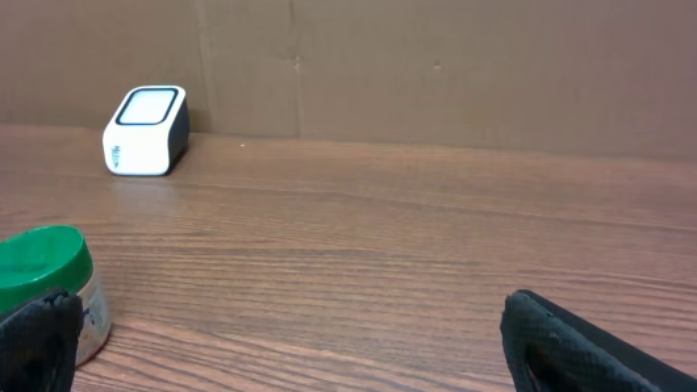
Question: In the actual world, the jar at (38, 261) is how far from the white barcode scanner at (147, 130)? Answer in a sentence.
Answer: It comes to 29.0 cm.

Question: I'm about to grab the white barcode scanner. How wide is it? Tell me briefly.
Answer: Maybe 11.0 cm.

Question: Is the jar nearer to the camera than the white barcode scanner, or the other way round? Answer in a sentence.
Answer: The closer one is the jar.

